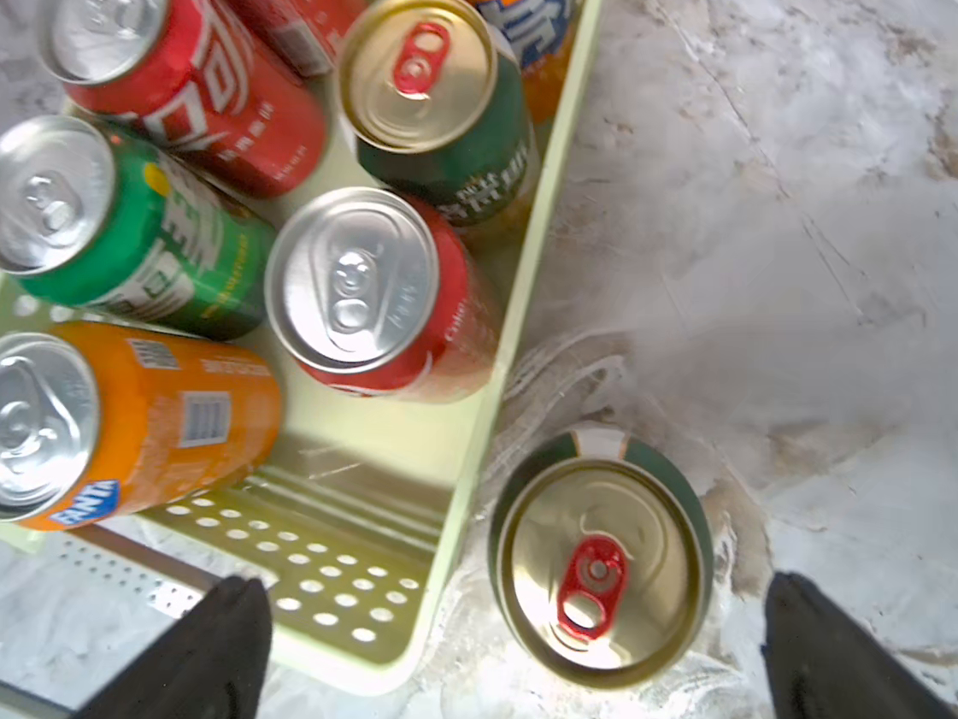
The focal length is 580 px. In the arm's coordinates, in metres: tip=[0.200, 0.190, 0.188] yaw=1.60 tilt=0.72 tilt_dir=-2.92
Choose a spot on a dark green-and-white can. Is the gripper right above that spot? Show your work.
Dark green-and-white can: at (599, 533)
Where the gripper would land: (559, 533)
Gap right in the image ≈ 0.011 m
Gap up in the image ≈ 0.001 m
Image right, in the arm's axes = (cos(yaw), sin(yaw)) = (cos(1.60), sin(1.60)) = (-0.029, 1.000)
Image up, in the arm's axes = (-sin(yaw), cos(yaw)) = (-1.000, -0.029)
Move = gap right * image right + gap up * image up = 0.011 * (-0.029, 1.000) + 0.001 * (-1.000, -0.029) = (-0.001, 0.011) m
Target = tip + move = (0.200, 0.190) + (-0.001, 0.011) = (0.199, 0.201) m
Length of the move = sqrt((-0.001)^2 + 0.011^2) = 0.011 m
Lined up (within 0.02 m)? 0.011 < 0.02, so yes
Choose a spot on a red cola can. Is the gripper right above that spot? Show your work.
Red cola can: at (149, 53)
Where the gripper would land: (559, 533)
Gap right in the image ≈ -0.142 m
Gap up in the image ≈ 0.146 m
Image right, in the arm's axes = (cos(yaw), sin(yaw)) = (cos(1.60), sin(1.60)) = (-0.029, 1.000)
Image up, in the arm's axes = (-sin(yaw), cos(yaw)) = (-1.000, -0.029)
Move = gap right * image right + gap up * image up = -0.142 * (-0.029, 1.000) + 0.146 * (-1.000, -0.029) = (-0.142, -0.146) m
Target = tip + move = (0.200, 0.190) + (-0.142, -0.146) = (0.058, 0.044) m
Length of the move = sqrt((-0.142)^2 + (-0.146)^2) = 0.204 m
Lined up (within 0.02 m)? 0.204 >= 0.02, so no
